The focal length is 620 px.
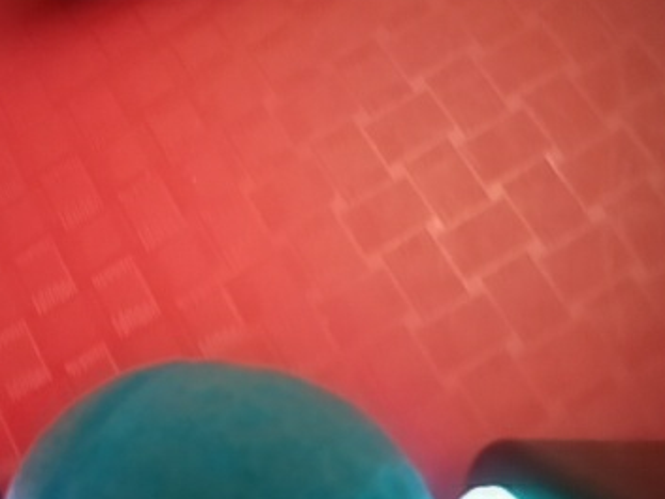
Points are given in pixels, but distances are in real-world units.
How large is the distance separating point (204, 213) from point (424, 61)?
3.5 cm

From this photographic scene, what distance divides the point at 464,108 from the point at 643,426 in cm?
4.3

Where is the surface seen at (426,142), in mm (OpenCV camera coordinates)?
(12, -14, 83)

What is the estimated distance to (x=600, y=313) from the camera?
0.078 meters

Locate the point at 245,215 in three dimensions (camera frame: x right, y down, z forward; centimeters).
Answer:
(-1.1, -0.4, 8.0)

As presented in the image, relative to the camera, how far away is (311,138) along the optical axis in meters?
0.083

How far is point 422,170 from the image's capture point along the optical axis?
82 mm

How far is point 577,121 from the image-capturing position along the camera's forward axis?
0.084 m

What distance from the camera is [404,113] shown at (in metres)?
0.084

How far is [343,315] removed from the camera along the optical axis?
7.7 cm

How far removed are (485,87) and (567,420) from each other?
0.138ft

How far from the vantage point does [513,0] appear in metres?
0.088

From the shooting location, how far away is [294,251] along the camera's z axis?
7.9cm

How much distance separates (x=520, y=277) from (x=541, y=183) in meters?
0.012

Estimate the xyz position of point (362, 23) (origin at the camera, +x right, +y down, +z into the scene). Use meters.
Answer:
(0.004, -0.031, 0.087)

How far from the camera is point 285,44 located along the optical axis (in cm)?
8.6

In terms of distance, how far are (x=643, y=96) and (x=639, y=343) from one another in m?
0.031
